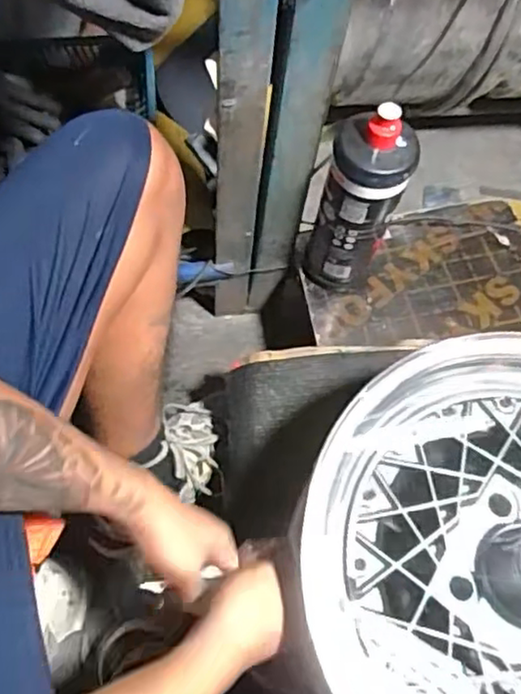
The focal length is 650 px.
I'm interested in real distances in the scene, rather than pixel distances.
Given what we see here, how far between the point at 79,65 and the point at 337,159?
43.8 centimetres

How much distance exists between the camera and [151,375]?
0.641m

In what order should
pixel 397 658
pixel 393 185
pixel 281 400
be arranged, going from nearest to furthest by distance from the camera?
1. pixel 397 658
2. pixel 393 185
3. pixel 281 400

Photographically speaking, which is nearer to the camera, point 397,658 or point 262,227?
point 397,658

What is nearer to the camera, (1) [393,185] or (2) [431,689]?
(2) [431,689]

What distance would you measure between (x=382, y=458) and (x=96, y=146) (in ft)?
1.188

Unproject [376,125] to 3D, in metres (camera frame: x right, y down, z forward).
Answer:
(0.106, -0.207, 0.586)

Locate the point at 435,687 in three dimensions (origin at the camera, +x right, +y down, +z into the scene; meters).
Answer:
(0.129, 0.251, 0.527)

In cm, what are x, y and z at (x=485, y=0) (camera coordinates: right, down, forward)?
(26.0, -40.3, 72.1)

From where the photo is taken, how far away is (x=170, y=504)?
22.16 inches

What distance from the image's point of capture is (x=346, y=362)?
75.4cm

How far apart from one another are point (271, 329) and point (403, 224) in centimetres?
24.2

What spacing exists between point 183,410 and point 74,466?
0.370m

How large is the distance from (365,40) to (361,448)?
477mm

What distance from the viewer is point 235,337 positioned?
3.168 ft

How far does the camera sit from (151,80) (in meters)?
0.814

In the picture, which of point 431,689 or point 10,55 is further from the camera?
point 10,55

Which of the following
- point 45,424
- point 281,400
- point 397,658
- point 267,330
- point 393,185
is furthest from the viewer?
point 267,330

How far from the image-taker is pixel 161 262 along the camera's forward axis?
57.8 cm

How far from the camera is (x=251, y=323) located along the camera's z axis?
969mm

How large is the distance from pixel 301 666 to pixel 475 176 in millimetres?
834

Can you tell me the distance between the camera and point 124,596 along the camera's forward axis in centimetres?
80.4

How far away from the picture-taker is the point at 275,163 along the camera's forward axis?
647mm
